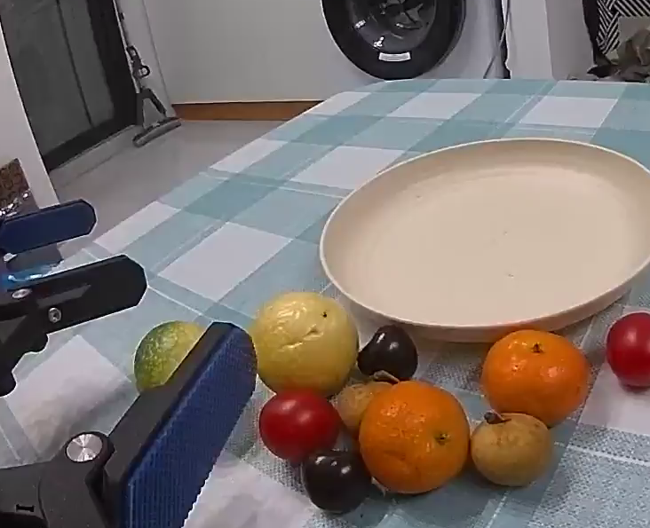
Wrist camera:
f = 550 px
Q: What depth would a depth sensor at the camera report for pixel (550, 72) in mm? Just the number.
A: 1297
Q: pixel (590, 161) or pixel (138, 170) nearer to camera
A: pixel (590, 161)
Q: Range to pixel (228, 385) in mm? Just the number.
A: 106
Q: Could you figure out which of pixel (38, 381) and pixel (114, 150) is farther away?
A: pixel (114, 150)
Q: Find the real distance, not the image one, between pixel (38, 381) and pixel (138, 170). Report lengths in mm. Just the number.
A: 1914
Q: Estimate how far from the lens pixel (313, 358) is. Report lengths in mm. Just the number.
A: 216
